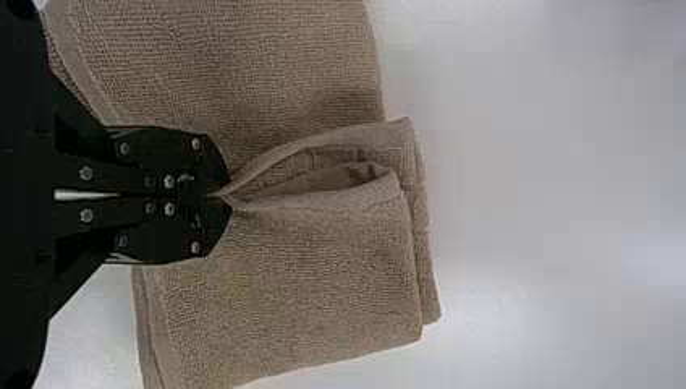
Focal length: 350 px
**Question:** What depth does the camera see point column 254, row 86 at? Give it in inches. Just the number.
**Answer:** 8.0

**Question:** What's the distance from my viewpoint to point column 275, row 62? Give it in inches. Just the number.
**Answer:** 8.0

**Question:** At what distance from the camera does point column 89, row 148 appear? Give it in inches. Just the number.
**Answer:** 5.2

**Question:** From the camera's point of view, which is nearer: point column 465, row 133 or point column 5, row 201?
**Answer:** point column 5, row 201

**Question:** Which one is closer to the lens, point column 89, row 156 or point column 283, row 294, in this image?
**Answer:** point column 89, row 156

**Question:** what's the real distance point column 283, row 294 to point column 465, row 133
Give it in inches. Just the number.
**Answer:** 6.9

